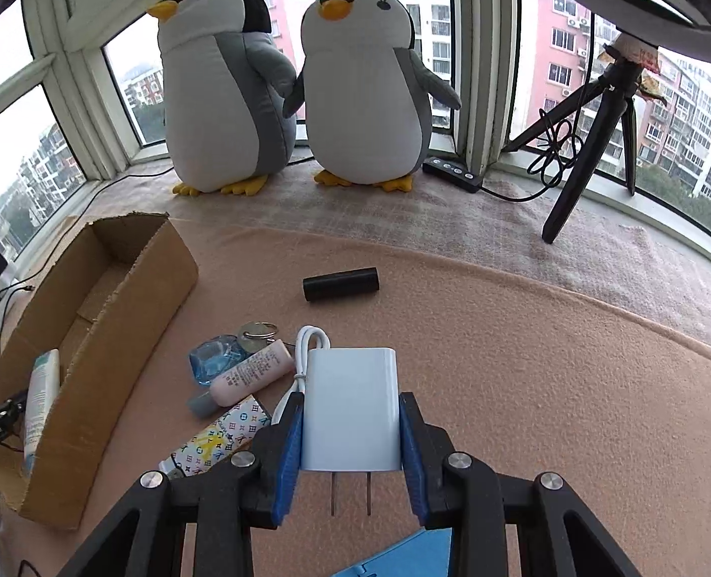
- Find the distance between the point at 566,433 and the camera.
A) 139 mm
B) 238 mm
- A
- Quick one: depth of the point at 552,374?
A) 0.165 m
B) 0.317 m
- A
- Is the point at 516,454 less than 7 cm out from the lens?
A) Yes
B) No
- B
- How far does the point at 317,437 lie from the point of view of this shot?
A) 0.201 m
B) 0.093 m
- B
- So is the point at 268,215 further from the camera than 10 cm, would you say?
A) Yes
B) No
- A
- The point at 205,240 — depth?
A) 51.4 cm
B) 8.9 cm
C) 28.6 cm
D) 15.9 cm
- C
